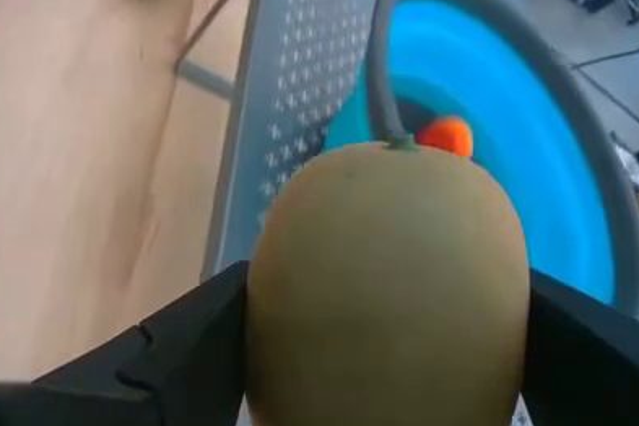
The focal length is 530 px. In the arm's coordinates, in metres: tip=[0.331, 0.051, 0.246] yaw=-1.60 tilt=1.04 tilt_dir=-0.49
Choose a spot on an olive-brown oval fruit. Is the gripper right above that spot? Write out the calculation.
Olive-brown oval fruit: pixel (389, 299)
Where the gripper would land: (389, 280)
Offset right in the picture ≈ -0.020 m
Offset up in the picture ≈ -0.014 m
Picture right, in the arm's axes = (cos(yaw), sin(yaw)) = (cos(-1.60), sin(-1.60)) = (-0.029, -1.000)
Picture up, in the arm's axes = (-sin(yaw), cos(yaw)) = (1.000, -0.029)
Move = offset right × picture right + offset up × picture up = -0.020 × (-0.029, -1.000) + (-0.014) × (1.000, -0.029) = (-0.013, 0.020) m
New position = tip + move = (0.331, 0.051) + (-0.013, 0.020) = (0.318, 0.071) m
Length of the move = √((-0.013)² + 0.020²) = 0.024 m
Lined up (within 0.02 m)? 0.024 ≥ 0.02, so no
